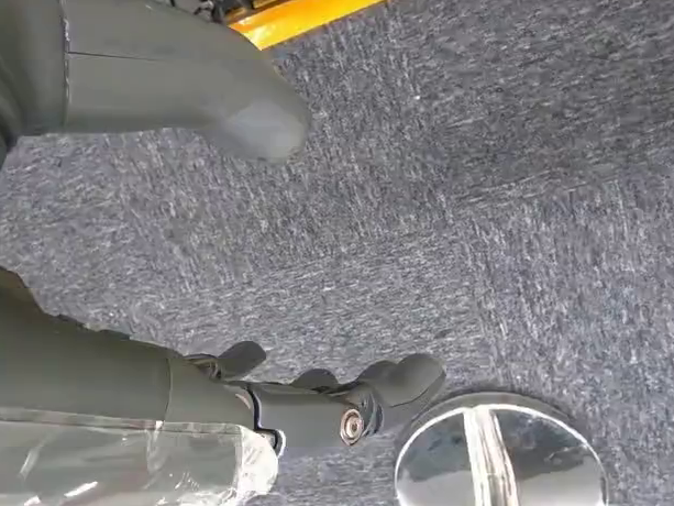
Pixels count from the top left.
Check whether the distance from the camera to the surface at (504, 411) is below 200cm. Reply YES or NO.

YES.

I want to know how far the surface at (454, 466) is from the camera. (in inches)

28.6in.

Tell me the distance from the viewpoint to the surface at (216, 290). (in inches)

29.8in.

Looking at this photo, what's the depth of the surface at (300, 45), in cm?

63.2cm.

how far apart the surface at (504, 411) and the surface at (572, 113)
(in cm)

41.4cm.

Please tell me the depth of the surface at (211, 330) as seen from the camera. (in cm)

77.9cm.

